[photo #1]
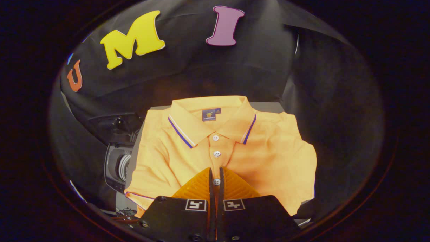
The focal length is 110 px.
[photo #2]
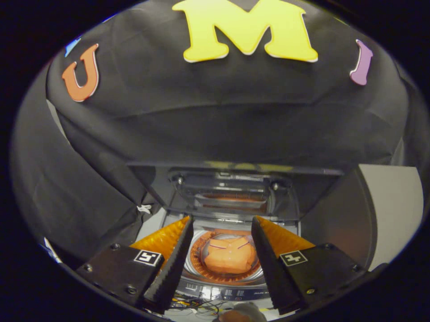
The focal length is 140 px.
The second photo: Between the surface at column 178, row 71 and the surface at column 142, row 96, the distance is 162 mm.
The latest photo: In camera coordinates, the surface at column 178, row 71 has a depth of 325 mm.
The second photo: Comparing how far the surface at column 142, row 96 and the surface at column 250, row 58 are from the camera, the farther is the surface at column 142, row 96.
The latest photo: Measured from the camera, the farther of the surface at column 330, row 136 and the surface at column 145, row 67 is the surface at column 330, row 136.
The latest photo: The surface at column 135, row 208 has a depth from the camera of 1056 mm.
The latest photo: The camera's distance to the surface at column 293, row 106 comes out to 383 mm.
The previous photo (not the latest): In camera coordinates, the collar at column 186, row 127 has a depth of 212 mm.
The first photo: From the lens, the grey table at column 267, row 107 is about 292 mm away.
